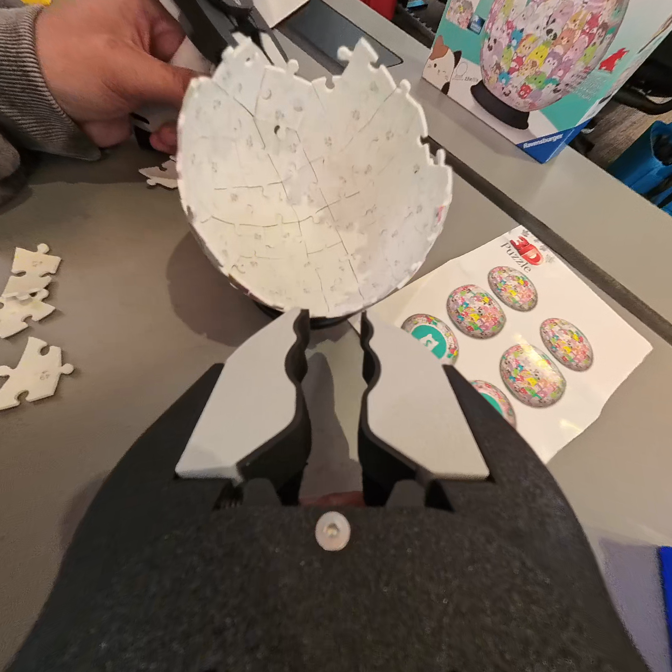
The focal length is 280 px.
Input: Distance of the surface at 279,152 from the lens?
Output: The distance between the lens and the surface at 279,152 is 0.165 m.
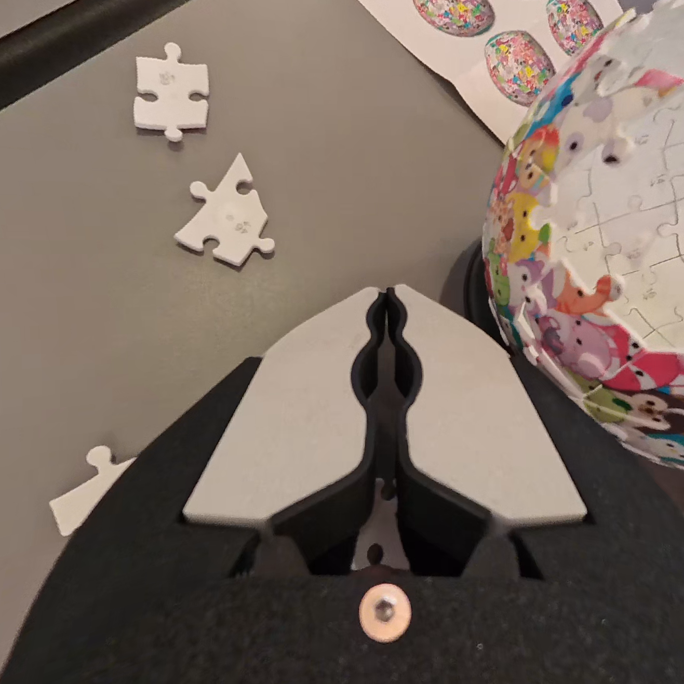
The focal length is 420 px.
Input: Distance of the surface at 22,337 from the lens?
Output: The distance between the lens and the surface at 22,337 is 0.138 m.
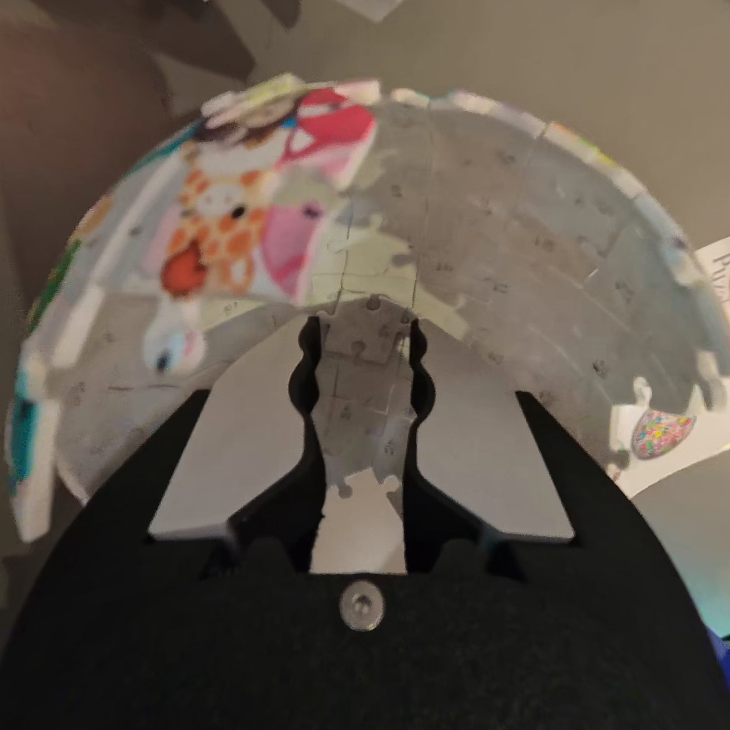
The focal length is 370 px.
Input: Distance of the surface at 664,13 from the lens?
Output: The distance between the lens and the surface at 664,13 is 0.122 m.
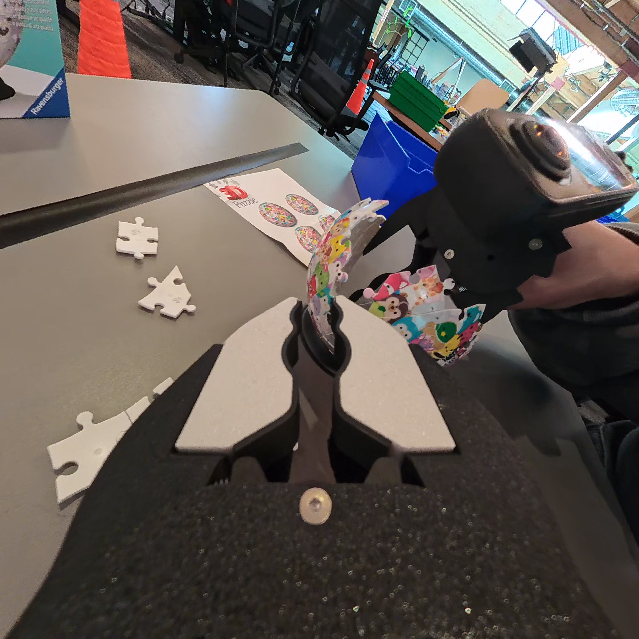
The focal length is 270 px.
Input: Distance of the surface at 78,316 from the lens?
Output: The distance between the lens and the surface at 78,316 is 0.150 m.
